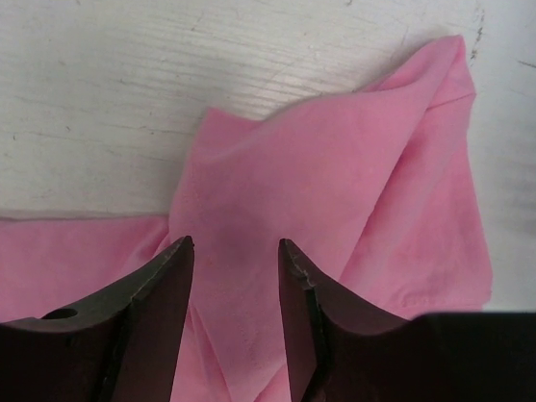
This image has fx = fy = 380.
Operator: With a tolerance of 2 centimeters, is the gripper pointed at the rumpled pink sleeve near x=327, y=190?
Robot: no
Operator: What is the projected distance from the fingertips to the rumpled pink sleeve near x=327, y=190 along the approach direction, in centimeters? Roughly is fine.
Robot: It's 4 centimeters.
